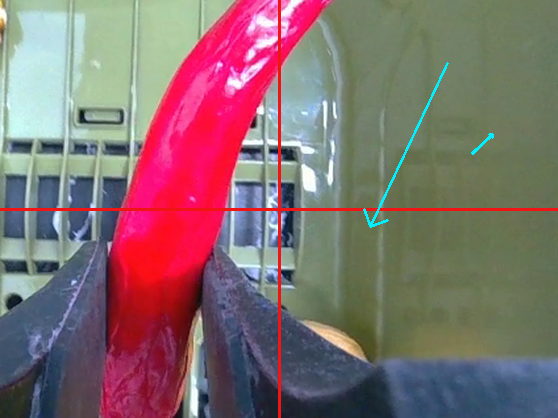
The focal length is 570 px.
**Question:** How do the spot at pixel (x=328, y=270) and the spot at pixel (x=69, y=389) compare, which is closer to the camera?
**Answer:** The spot at pixel (x=69, y=389).

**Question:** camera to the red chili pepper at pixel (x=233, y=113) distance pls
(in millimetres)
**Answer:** Approximately 115 mm.

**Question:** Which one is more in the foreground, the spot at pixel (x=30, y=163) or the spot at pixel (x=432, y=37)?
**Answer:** The spot at pixel (x=432, y=37).

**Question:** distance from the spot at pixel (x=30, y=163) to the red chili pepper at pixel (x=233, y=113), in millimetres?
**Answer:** Approximately 177 mm.

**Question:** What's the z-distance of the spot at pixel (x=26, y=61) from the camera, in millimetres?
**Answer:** Approximately 255 mm.

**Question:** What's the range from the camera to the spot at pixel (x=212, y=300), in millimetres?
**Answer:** Approximately 107 mm.

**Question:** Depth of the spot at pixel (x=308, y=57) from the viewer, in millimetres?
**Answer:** Approximately 280 mm.

